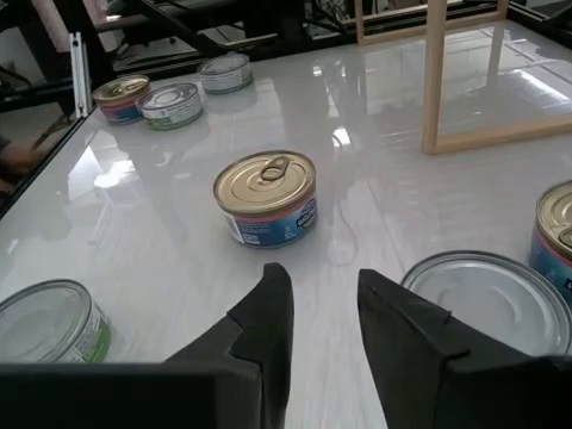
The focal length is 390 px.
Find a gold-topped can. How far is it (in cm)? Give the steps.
Location: (116, 95)
Opposite edges: (101, 110), (147, 91)
Span in the image = sqrt((147 - 101)^2 + (110 - 91)^2) = 50 px
True span: about 7.3 cm
Distance from the camera = focal length * true span / span in the image = 390 * 7.3 / 50 = 56.9 cm
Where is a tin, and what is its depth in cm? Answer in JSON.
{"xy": [48, 325], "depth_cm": 24.7}
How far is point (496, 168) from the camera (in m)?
0.350
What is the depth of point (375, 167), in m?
0.384
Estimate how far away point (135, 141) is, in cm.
53.7
